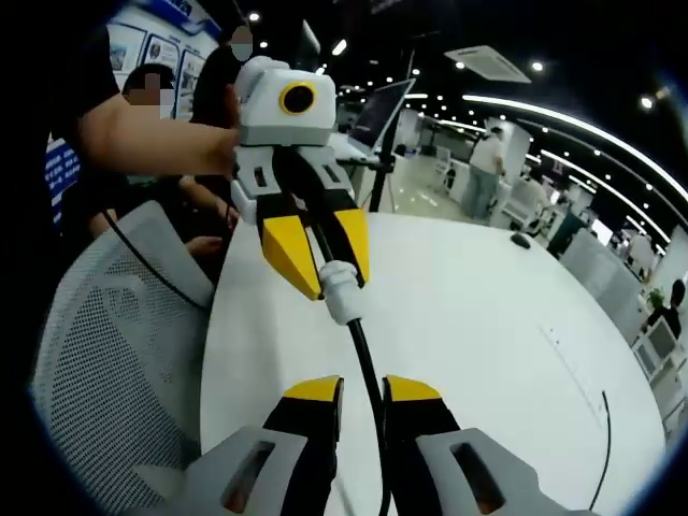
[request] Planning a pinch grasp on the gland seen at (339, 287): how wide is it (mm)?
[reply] about 18mm
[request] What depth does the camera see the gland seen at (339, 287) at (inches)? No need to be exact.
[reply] about 4in
